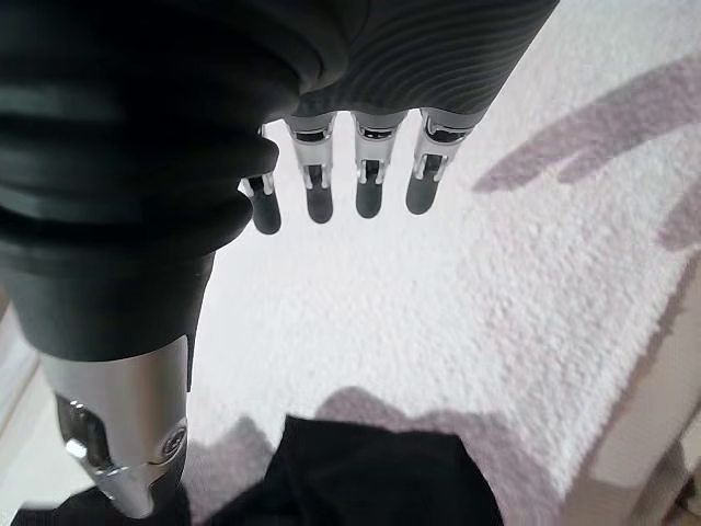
**Question:** what depth is the surface at 579,404 at
**Answer:** The distance from the camera to the surface at 579,404 is 19.0 centimeters.

**Question:** what depth is the surface at 617,459 at
**Answer:** The distance from the camera to the surface at 617,459 is 20.0 centimeters.

**Question:** what depth is the surface at 639,24 at
**Answer:** The distance from the camera to the surface at 639,24 is 21.4 centimeters.

**Question:** what depth is the surface at 530,310 at
**Answer:** The distance from the camera to the surface at 530,310 is 20.3 centimeters.

